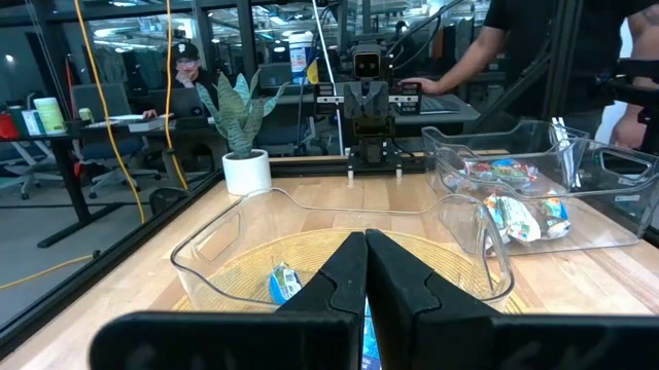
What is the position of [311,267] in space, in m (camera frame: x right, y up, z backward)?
(-0.027, -0.102, -0.428)

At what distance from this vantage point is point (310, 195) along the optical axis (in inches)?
26.45

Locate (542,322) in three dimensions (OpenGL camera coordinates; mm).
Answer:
(22, -14, -34)

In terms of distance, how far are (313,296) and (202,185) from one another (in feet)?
2.348

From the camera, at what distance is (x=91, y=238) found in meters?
2.529

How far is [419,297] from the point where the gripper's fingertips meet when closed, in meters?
0.047

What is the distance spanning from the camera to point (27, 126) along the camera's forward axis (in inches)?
85.56

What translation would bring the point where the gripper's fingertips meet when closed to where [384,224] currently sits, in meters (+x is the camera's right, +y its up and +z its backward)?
(0.073, -0.039, -0.425)

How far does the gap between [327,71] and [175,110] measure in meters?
1.520

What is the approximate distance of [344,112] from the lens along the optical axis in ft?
1.883

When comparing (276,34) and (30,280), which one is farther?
(30,280)

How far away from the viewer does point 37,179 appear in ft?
12.496

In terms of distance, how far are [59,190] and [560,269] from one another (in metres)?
4.643

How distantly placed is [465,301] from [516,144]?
2.461 ft

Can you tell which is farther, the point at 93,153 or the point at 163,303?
the point at 93,153

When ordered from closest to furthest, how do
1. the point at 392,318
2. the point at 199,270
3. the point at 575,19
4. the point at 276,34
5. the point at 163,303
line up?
the point at 392,318 < the point at 163,303 < the point at 199,270 < the point at 575,19 < the point at 276,34

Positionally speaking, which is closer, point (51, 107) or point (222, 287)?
point (222, 287)

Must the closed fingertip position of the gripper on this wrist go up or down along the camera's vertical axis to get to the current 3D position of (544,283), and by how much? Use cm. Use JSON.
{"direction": "down", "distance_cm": 8.8}

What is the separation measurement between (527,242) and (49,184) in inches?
193.51

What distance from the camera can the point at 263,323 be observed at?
3.5 centimetres

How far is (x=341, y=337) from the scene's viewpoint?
3.5cm

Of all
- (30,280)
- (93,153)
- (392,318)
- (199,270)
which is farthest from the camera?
(93,153)

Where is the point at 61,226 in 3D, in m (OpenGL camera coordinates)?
(-2.280, -0.324, -2.773)

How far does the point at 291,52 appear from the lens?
55.30 inches

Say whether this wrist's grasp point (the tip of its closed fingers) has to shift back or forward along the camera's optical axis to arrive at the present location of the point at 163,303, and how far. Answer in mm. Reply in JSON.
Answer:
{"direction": "forward", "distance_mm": 271}

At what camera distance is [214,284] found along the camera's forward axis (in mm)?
407

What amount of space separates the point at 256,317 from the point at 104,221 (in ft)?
11.146
